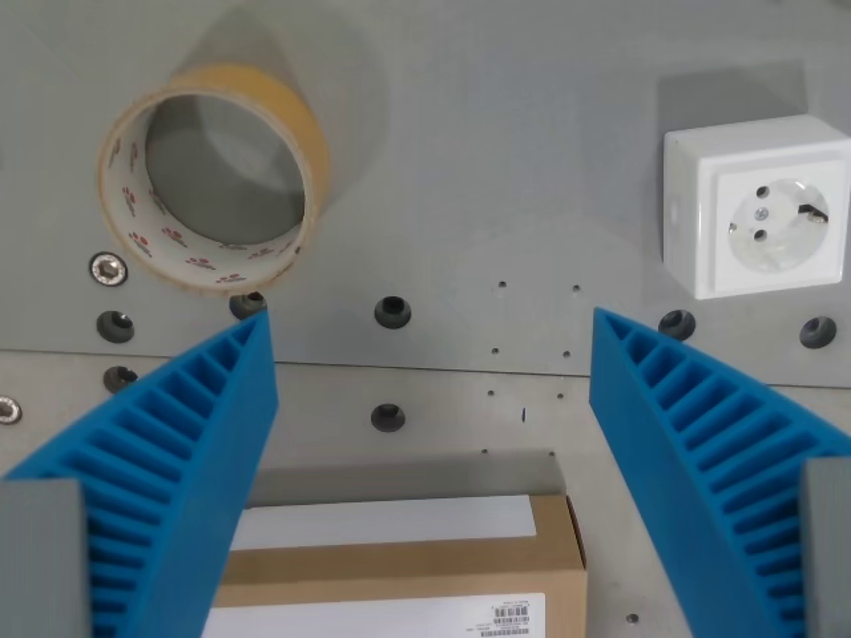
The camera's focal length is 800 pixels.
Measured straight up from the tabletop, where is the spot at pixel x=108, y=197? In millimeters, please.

48 mm

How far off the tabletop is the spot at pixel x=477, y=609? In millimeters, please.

63 mm

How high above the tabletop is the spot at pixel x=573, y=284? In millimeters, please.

0 mm

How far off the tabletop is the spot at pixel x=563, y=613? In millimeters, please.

63 mm

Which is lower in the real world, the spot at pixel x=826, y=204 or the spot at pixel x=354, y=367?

the spot at pixel x=354, y=367

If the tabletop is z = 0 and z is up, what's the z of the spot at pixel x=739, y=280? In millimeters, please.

50 mm

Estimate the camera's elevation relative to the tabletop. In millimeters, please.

358 mm

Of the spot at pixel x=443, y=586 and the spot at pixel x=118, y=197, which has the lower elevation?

the spot at pixel x=118, y=197

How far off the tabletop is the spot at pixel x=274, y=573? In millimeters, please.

55 mm

